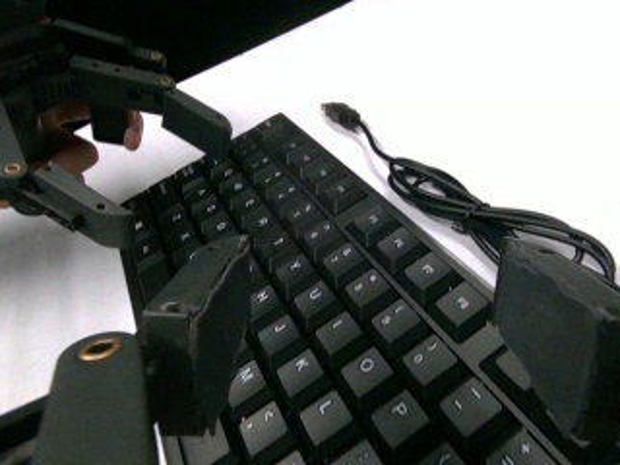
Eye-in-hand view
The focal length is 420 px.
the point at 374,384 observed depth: 0.13 m
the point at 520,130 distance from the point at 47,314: 0.28 m
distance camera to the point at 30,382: 0.21 m
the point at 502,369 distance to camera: 0.12 m
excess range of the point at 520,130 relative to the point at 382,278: 0.07 m
